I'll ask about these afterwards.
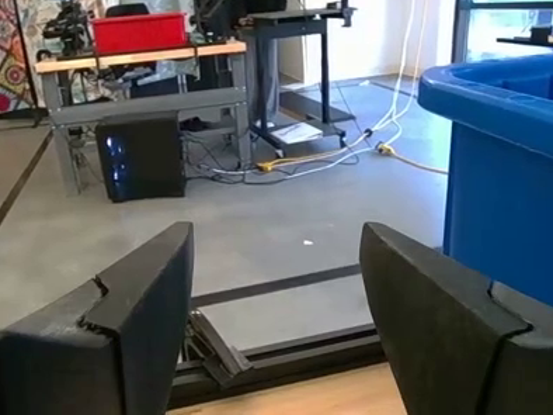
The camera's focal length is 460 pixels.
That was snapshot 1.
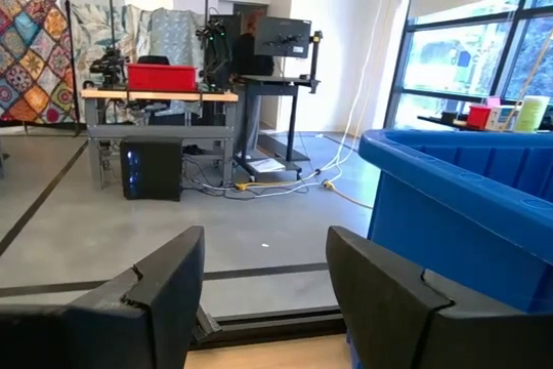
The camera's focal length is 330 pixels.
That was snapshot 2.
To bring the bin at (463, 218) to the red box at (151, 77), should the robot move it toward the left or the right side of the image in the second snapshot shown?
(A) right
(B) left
(B)
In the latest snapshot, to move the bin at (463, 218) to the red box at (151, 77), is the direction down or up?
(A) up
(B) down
(A)
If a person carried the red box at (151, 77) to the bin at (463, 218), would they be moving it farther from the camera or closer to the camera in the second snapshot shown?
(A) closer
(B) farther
(A)
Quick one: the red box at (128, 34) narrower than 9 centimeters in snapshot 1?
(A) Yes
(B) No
(B)
